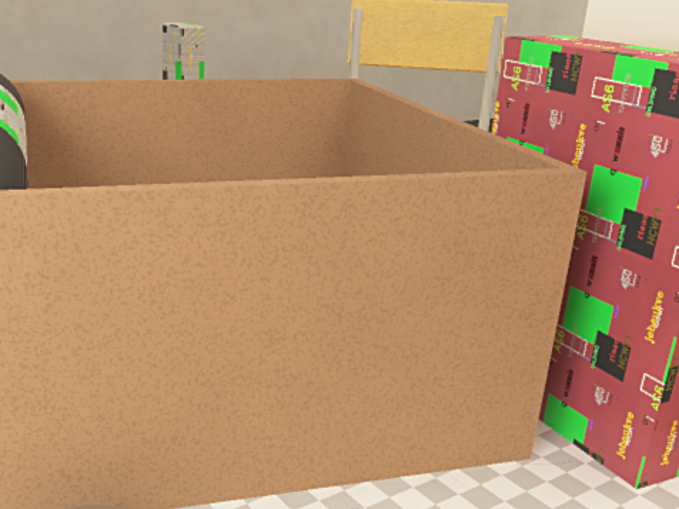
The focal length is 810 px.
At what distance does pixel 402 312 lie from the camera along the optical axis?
533mm

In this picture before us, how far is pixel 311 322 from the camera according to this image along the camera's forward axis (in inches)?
20.14

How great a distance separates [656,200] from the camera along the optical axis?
1.825 ft

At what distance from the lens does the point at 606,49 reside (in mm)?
596

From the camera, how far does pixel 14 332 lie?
17.49 inches

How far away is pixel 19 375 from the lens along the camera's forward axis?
45.4 centimetres

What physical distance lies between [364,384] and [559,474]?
6.80 inches

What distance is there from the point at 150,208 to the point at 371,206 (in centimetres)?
13.4

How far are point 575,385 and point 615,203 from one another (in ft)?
0.474

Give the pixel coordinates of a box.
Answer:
(651, 231)

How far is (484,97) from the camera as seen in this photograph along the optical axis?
2341mm

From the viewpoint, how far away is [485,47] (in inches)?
90.76

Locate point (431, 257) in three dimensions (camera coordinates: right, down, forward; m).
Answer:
(0.058, 0.002, 0.526)

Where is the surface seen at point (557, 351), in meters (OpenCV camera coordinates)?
(0.168, 0.076, 0.649)
